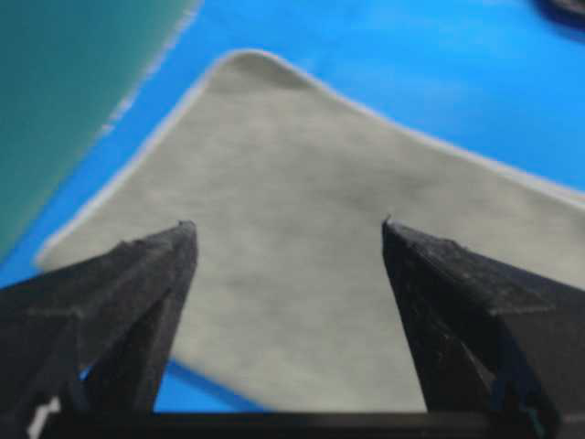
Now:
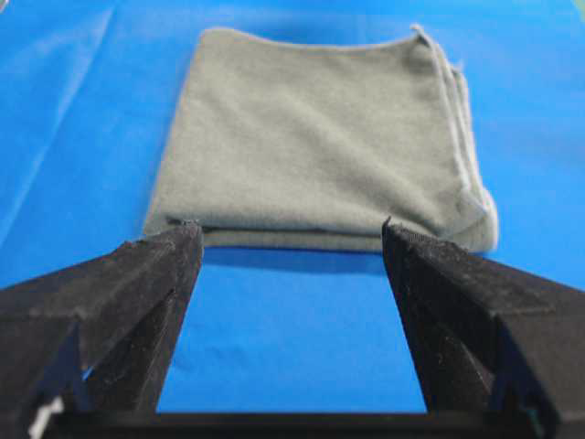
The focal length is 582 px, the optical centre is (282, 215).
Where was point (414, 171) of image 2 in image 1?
out of view
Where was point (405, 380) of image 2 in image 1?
out of view
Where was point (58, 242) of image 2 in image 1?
out of view
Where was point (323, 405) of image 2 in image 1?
out of view
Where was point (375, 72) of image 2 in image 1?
out of view
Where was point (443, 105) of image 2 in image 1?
out of view
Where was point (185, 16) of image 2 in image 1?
[413, 93]
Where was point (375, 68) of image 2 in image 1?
out of view
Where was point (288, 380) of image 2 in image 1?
out of view
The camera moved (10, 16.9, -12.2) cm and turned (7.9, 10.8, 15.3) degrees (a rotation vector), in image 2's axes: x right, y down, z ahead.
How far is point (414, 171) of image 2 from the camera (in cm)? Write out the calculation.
Same point in image 1: out of view, so can't triangulate
Estimated depth ~ 43.4 cm
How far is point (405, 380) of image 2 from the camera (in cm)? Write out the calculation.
Same point in image 1: out of view, so can't triangulate
Estimated depth ~ 35.1 cm
